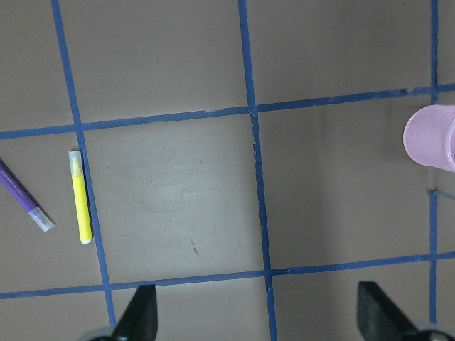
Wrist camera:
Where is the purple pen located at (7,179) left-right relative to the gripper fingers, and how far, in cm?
Probably 32 cm to the left.
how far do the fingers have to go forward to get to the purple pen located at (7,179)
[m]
0.30 m along the approach axis.
